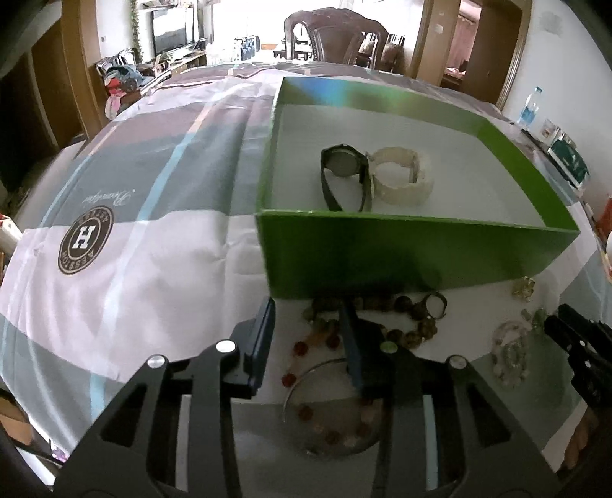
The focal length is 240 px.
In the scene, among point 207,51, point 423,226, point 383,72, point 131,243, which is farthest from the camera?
point 207,51

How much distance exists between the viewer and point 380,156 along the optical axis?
206mm

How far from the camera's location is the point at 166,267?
145 mm

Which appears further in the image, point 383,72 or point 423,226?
point 383,72

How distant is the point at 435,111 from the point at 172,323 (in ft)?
1.111

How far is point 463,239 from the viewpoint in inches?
3.74

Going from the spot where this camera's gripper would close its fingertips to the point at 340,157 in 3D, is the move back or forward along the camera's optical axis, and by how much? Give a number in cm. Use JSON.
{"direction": "forward", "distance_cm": 6.2}

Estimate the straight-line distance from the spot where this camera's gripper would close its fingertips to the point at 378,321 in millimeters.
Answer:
47

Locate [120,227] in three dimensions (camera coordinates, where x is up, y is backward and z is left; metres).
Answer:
(0.014, -0.163, 0.167)

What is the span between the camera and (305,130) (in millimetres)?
245

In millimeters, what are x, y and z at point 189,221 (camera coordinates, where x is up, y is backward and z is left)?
(17, -170, 93)

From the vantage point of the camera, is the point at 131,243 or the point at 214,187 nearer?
the point at 131,243

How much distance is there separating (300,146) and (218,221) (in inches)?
4.88

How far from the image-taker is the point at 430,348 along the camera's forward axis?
0.125 metres

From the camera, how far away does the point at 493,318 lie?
0.445 feet

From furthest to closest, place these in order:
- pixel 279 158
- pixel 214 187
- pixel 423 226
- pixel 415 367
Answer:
pixel 279 158
pixel 214 187
pixel 423 226
pixel 415 367

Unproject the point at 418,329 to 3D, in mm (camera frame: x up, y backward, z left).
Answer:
(-55, -131, -72)

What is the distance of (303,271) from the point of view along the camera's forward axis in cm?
11.1

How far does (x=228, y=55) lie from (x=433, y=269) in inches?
198.99

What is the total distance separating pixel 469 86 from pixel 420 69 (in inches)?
55.52

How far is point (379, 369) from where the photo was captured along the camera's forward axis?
6.8 centimetres

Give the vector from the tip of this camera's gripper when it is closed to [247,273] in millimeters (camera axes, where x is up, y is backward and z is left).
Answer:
(15, -18, 38)

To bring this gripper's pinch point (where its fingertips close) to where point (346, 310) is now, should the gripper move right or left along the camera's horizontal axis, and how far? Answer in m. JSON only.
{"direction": "right", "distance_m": 0.018}

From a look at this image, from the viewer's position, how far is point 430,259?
0.109m

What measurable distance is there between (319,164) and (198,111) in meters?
0.242

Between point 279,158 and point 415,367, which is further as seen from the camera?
point 279,158

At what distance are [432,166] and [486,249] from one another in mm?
170
